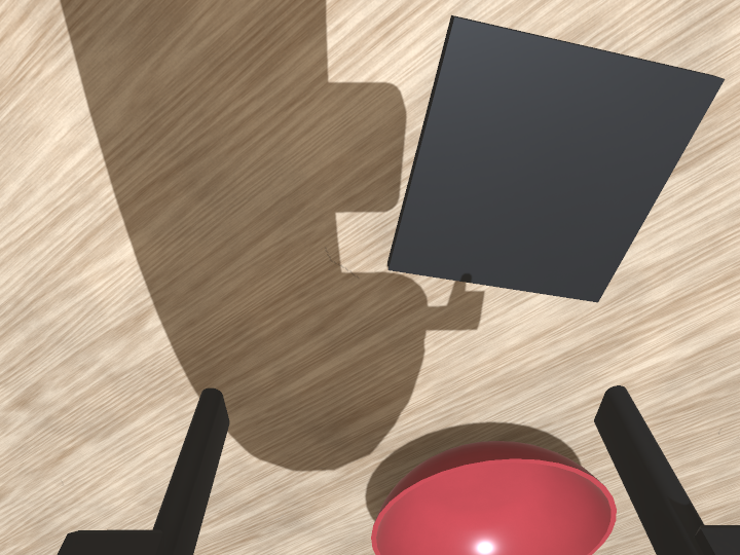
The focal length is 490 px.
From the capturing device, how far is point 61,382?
255 mm

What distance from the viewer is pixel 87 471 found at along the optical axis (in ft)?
0.971

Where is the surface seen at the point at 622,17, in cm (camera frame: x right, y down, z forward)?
(8.7, -8.9, 16.7)

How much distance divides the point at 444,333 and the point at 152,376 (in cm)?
15.3

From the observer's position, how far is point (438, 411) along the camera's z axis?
27.5 cm

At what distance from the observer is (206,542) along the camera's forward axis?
1.129 feet

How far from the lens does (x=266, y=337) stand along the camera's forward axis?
9.51 inches

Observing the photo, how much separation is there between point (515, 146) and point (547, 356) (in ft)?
0.394

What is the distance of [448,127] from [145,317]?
16.4cm

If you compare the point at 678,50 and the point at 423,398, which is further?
the point at 423,398

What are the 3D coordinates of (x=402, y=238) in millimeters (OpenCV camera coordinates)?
(14, -16, 205)

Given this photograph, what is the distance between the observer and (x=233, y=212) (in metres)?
0.203

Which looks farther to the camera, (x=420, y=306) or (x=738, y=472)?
(x=738, y=472)

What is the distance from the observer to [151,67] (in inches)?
6.76

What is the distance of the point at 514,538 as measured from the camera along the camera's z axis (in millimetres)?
326

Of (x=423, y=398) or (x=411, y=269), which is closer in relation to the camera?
(x=411, y=269)

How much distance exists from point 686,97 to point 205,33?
172mm
